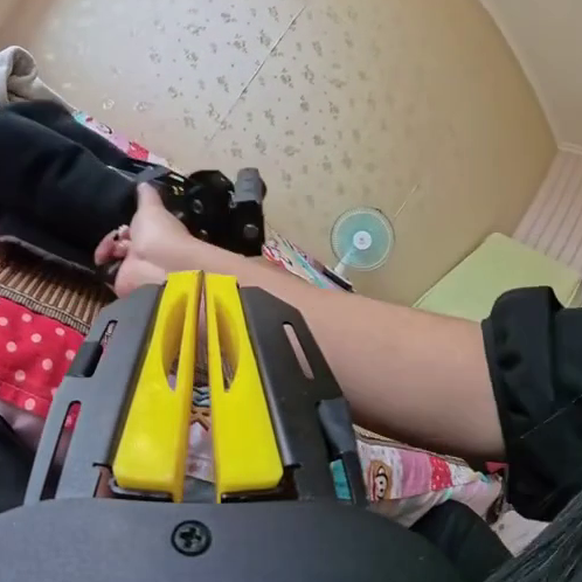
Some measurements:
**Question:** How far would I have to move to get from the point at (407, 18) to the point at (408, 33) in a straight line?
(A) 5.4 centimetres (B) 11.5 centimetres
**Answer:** B

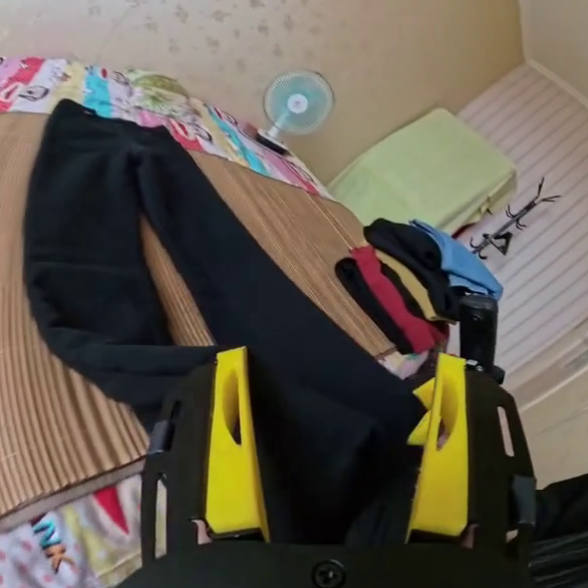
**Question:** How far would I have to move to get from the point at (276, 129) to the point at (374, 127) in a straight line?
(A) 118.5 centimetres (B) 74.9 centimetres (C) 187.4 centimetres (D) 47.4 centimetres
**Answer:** A

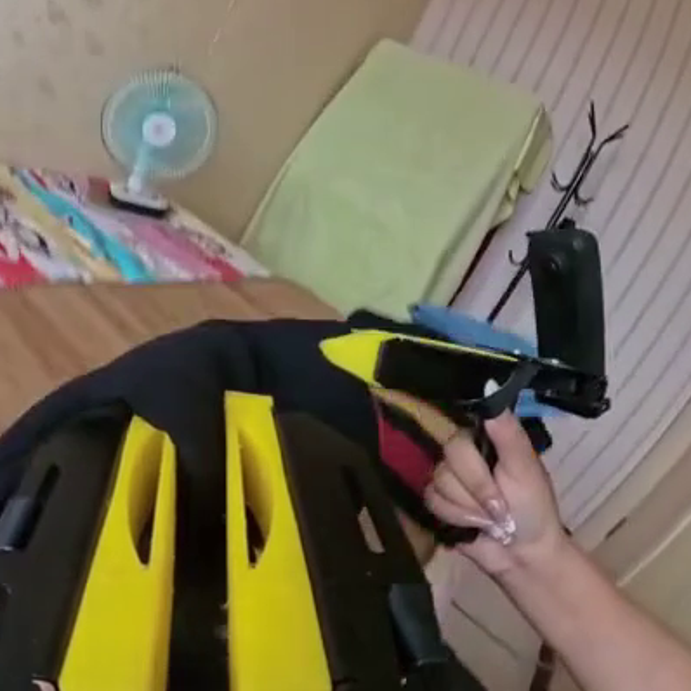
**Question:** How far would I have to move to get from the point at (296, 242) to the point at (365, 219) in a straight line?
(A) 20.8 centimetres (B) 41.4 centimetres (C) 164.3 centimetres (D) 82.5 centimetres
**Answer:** B

